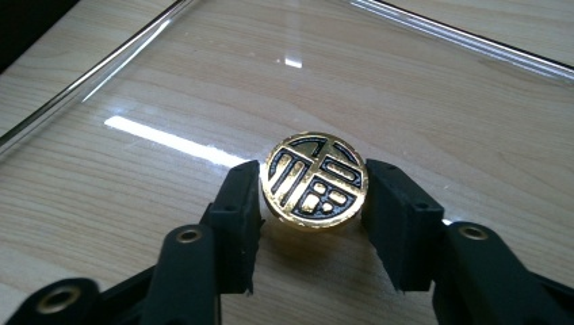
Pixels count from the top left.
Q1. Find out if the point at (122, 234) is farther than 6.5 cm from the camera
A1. Yes

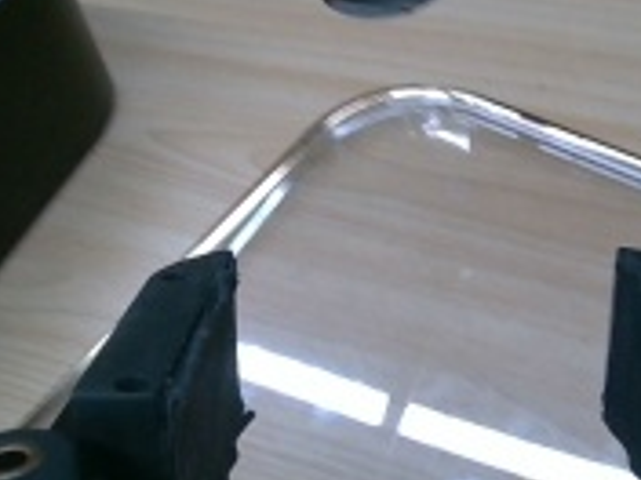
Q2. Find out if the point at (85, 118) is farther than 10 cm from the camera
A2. Yes

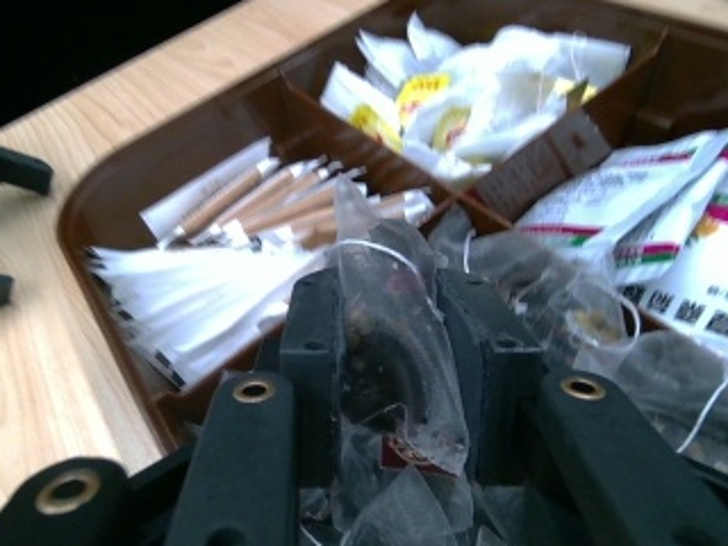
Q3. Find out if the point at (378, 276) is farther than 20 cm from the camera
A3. No

